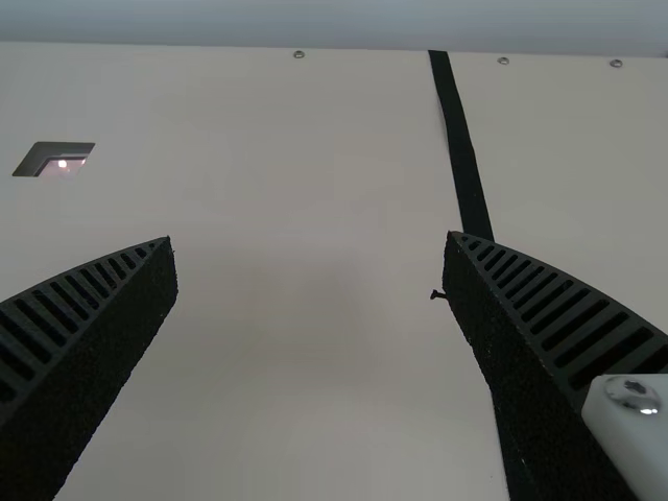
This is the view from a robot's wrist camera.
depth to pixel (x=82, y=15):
54.4 centimetres
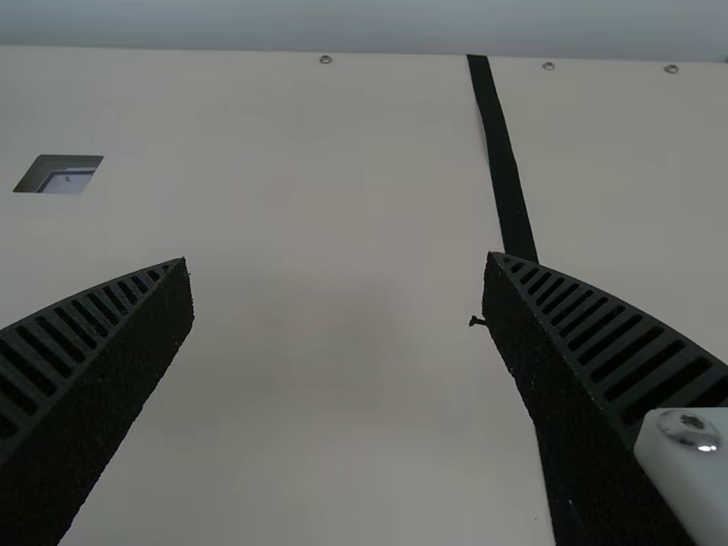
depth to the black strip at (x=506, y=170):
39.3 centimetres
